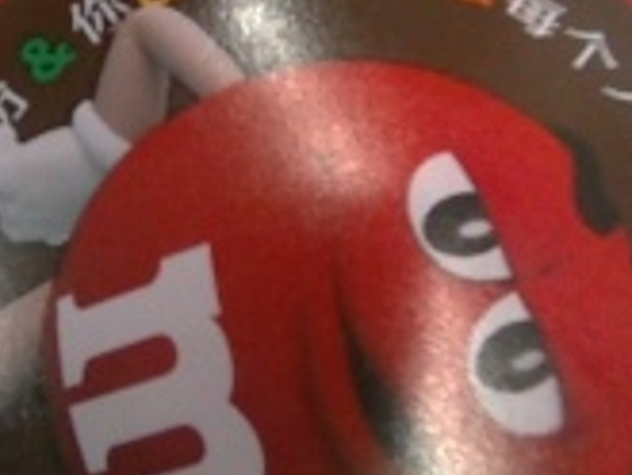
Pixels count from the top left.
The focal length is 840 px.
Tell me how far into the scene the spot at (434, 9) sits, measured from the camera.
A: 1.9 in
B: 1.1 in
A
From where this photo was taken, how far away is the spot at (392, 70)?
A: 1.3 in
B: 0.6 in
C: 1.9 in
D: 0.9 in
C
If I'm looking through this camera, how far away is the lid @ (327, 281)?
A: 1.8 in
B: 1.2 in
A
What's the distance to the spot at (595, 105) from the camera position?
A: 2.0 in
B: 3.1 in
A
